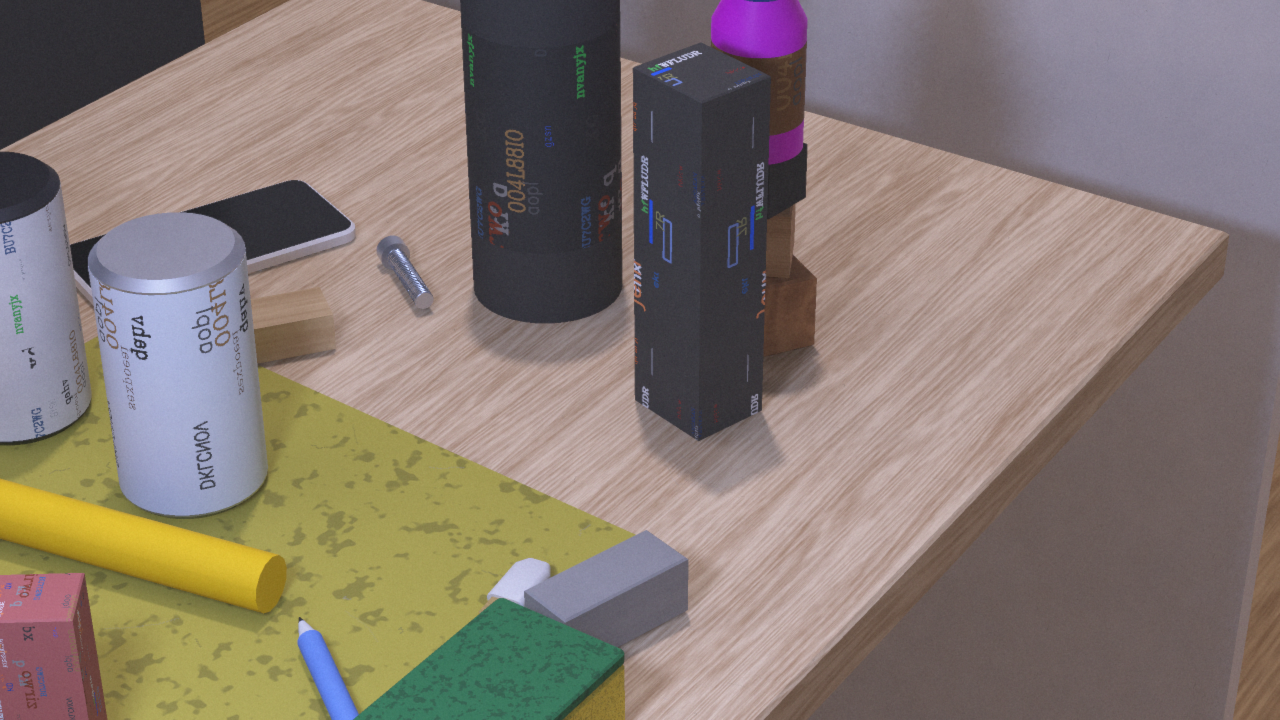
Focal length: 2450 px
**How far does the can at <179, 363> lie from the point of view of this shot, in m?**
~1.032 meters.

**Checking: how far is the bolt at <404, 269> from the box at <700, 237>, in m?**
~0.224 meters.

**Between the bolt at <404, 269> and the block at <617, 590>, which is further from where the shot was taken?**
The bolt.

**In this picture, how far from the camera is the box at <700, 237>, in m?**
~1.072 meters.

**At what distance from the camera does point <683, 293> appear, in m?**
~1.097 meters.

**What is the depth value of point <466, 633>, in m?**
~0.954 meters.

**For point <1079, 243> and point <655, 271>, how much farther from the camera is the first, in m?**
~0.177 meters.

